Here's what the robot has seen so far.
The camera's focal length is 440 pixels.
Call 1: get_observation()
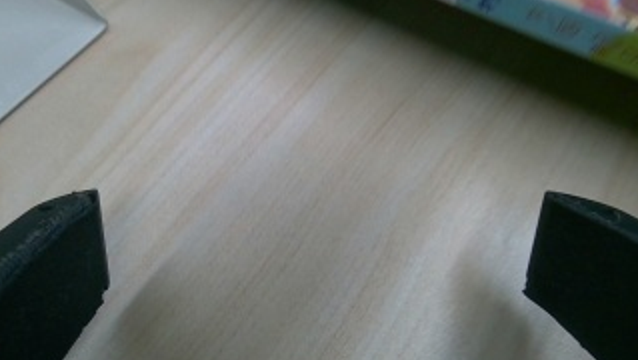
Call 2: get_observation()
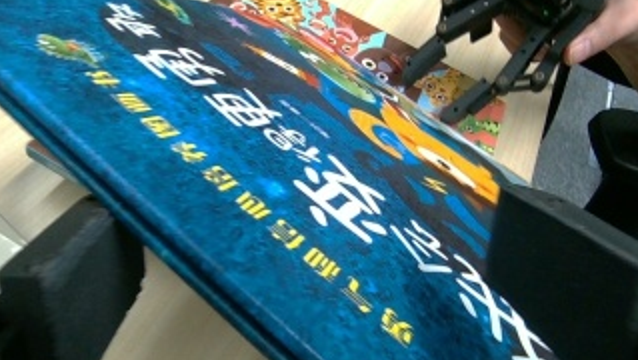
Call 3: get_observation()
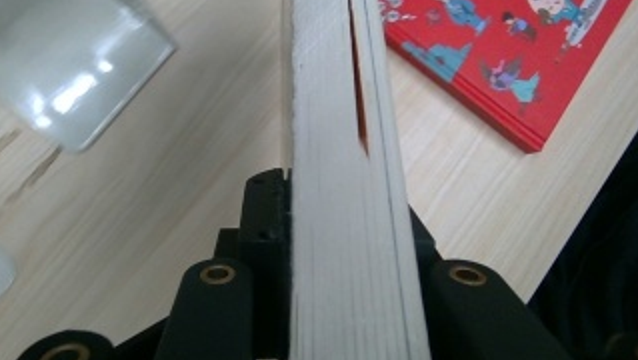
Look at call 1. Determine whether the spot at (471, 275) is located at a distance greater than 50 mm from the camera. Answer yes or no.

Yes.

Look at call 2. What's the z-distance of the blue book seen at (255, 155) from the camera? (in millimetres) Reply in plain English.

Estimated at 109 mm.

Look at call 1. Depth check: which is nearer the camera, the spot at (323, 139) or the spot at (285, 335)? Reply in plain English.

The closer one is the spot at (285, 335).

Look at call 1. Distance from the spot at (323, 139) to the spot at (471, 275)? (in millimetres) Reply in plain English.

I get 52 mm.

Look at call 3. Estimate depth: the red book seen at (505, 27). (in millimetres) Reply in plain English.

It's 283 mm away.

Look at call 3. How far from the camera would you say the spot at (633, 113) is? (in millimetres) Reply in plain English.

The depth is 308 mm.

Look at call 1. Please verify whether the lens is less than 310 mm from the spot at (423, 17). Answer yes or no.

Yes.

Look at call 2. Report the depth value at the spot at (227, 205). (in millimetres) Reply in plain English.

85 mm, roughly.

